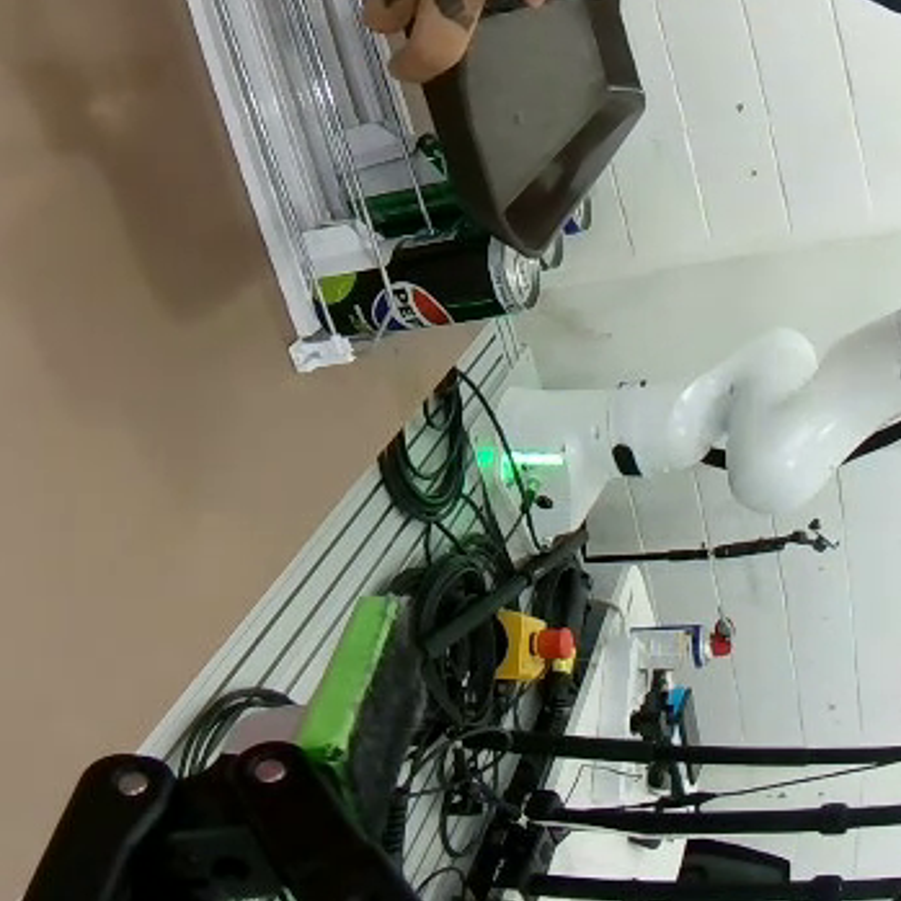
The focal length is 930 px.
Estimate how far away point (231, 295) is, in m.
0.522
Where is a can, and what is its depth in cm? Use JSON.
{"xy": [453, 280], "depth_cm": 53.2}
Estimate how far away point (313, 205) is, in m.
0.593
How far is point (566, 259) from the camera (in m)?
2.230
